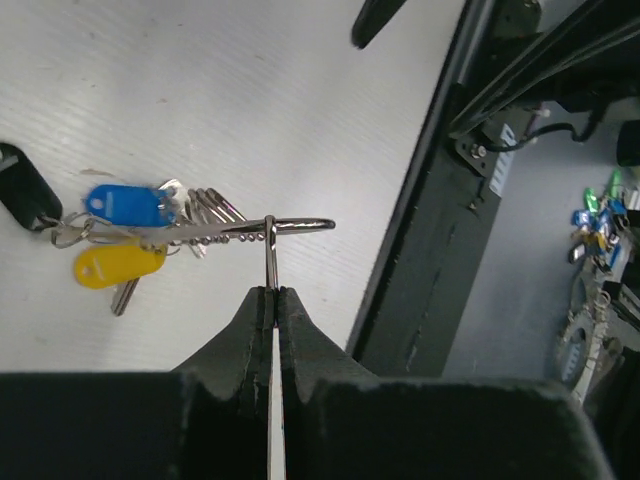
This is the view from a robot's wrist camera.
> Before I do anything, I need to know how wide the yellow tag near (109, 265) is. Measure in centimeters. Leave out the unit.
2.1
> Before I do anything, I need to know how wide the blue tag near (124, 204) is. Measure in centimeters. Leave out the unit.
2.2
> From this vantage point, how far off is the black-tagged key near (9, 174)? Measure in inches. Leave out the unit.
8.3
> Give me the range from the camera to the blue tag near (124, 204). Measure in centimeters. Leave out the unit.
24.2
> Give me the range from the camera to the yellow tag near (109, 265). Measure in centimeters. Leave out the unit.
24.2
